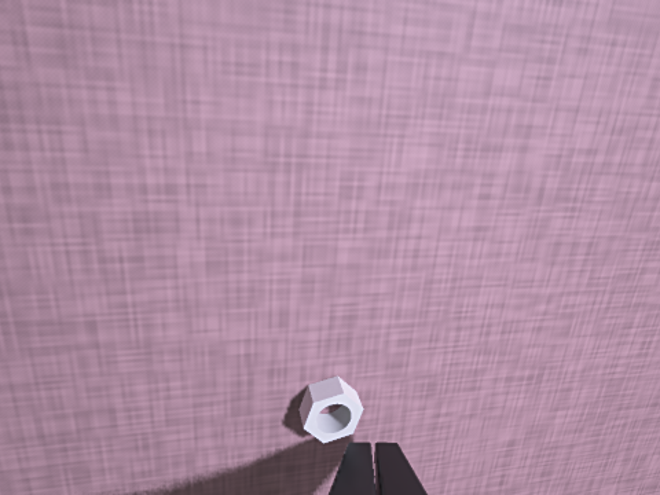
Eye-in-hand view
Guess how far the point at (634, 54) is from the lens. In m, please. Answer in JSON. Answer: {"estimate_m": 0.129}
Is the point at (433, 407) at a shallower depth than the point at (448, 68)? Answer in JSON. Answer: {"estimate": false}
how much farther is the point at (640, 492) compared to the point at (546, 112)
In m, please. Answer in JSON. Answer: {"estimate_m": 0.079}
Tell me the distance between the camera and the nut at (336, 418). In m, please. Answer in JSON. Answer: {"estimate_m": 0.150}
